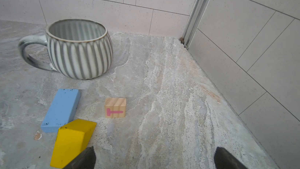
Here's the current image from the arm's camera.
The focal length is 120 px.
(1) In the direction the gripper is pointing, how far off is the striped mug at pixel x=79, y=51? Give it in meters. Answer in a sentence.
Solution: Along the tool axis, the striped mug at pixel x=79, y=51 sits beyond the tool tip by 0.122 meters.
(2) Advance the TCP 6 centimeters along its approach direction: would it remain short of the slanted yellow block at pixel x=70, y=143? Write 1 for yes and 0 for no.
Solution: 0
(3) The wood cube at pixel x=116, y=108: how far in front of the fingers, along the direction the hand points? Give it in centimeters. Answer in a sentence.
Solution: The gripper's remaining advance to be level with the wood cube at pixel x=116, y=108 is 8.5 centimeters.
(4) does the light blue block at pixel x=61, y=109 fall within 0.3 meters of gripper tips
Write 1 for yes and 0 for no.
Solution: 1
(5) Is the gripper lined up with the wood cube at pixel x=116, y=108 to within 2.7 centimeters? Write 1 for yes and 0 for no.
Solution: 0
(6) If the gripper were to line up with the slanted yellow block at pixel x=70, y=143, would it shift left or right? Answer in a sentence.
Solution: With the gripper as reference, the slanted yellow block at pixel x=70, y=143 sits to the left.
